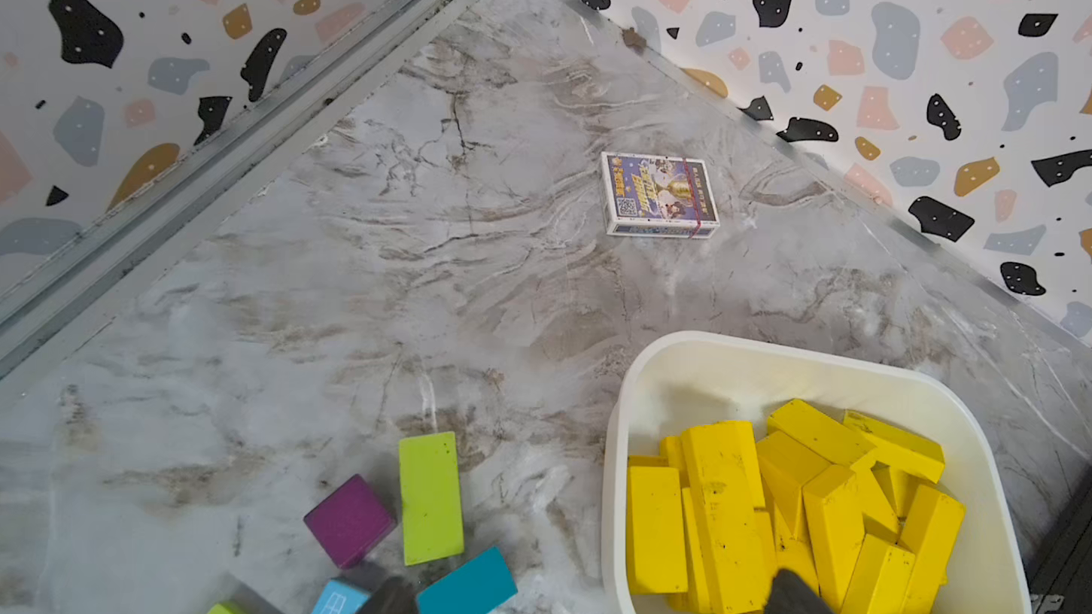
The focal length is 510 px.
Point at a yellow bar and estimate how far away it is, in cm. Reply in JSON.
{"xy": [885, 563], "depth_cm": 28.0}
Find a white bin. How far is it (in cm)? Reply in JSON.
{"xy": [700, 378], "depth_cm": 32.2}
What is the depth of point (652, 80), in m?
0.44
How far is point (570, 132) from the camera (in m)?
0.40
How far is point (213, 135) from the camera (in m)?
0.36
